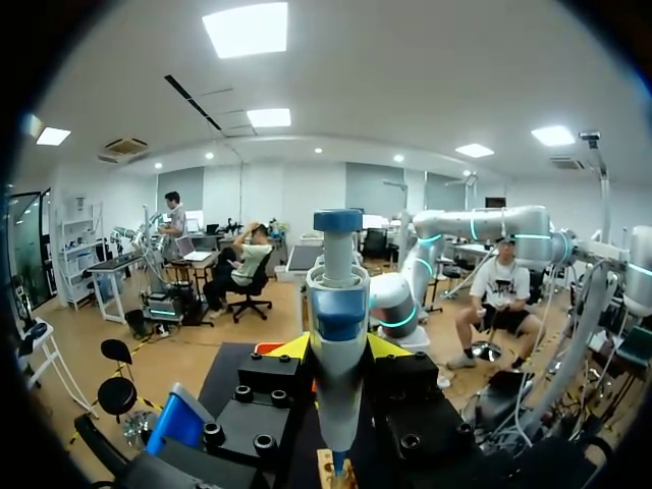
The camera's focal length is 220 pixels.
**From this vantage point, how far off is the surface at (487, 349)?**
164 cm

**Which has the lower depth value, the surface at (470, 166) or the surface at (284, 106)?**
the surface at (284, 106)

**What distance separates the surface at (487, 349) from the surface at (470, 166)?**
438 cm

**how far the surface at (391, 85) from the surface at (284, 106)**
138 cm

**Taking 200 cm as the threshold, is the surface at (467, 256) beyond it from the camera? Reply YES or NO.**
YES

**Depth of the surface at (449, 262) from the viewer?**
248 cm

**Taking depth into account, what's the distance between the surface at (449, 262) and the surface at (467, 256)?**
188 cm

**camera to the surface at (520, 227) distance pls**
45 cm

